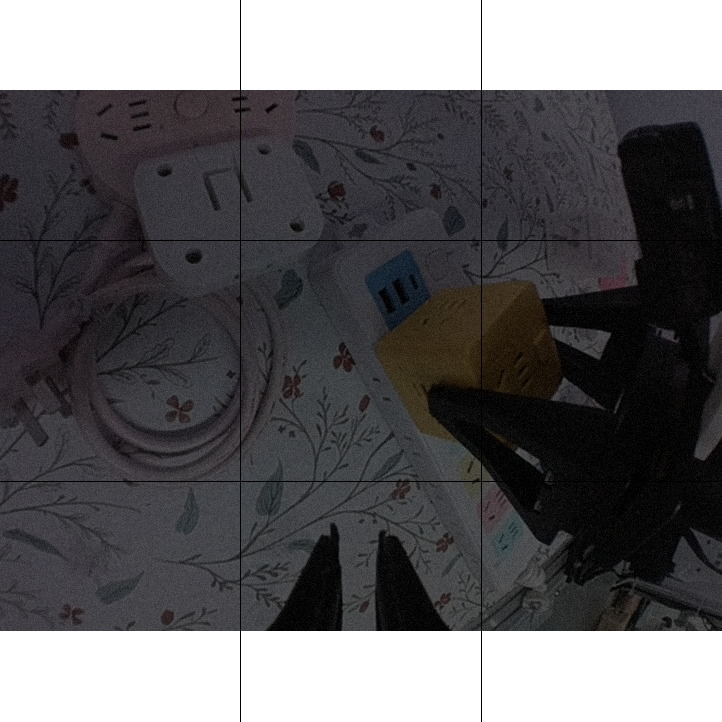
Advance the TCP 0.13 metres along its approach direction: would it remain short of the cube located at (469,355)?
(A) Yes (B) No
B
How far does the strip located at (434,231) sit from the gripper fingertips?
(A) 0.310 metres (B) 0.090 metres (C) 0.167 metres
C
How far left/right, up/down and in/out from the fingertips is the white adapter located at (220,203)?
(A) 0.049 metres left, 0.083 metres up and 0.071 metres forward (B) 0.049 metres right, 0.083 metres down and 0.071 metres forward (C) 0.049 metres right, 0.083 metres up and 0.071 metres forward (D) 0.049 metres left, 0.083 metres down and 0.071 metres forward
A
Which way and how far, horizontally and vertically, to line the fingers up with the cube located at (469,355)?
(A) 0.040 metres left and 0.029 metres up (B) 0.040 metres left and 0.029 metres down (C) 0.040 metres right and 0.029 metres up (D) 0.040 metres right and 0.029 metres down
C
